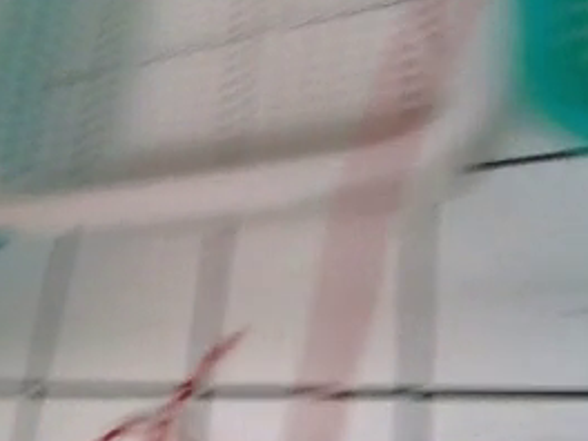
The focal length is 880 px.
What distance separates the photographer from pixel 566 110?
0.904 ft

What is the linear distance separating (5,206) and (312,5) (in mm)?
206

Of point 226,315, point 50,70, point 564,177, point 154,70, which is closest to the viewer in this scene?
point 564,177

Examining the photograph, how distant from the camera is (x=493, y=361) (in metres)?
0.36

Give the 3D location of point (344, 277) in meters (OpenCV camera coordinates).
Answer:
(0.021, 0.025, 0.402)

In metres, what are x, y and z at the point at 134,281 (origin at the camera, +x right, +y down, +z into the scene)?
(-0.083, 0.032, 0.450)

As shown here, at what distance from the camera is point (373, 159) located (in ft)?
0.97

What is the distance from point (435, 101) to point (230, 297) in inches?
5.15

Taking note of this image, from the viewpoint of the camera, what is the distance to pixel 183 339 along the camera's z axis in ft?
1.39

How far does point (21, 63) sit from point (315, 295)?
196 mm

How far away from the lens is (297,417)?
383 mm

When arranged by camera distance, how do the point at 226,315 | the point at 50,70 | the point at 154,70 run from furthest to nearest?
the point at 154,70
the point at 50,70
the point at 226,315

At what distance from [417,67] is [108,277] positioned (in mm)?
188

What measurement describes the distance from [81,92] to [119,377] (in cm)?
16.2

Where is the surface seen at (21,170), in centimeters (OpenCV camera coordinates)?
(-13.9, -2.5, 43.3)

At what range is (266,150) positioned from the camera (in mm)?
446

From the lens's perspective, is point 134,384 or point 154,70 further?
point 154,70

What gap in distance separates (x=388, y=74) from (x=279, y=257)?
10.3cm

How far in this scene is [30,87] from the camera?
450 millimetres

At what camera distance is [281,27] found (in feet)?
1.56

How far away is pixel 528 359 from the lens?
35.6cm

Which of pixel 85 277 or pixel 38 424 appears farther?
pixel 85 277
